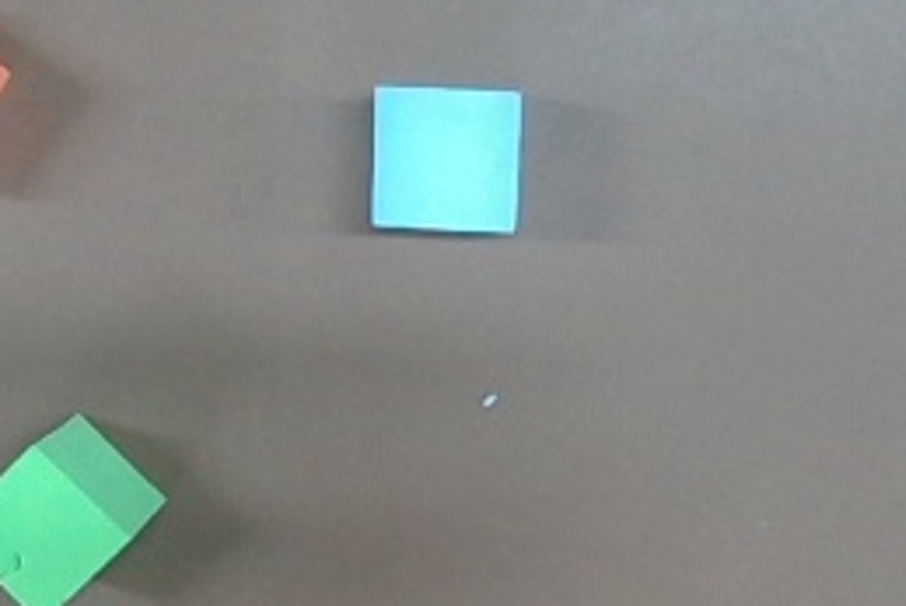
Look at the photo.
Q1. If I'm looking through this camera, how far away is the light blue block seen at (x=449, y=141) in centimetres?
A1. 56.7 centimetres

Q2. What's the actual width across the light blue block seen at (x=449, y=141) in centimetres?
A2. 6.0 centimetres

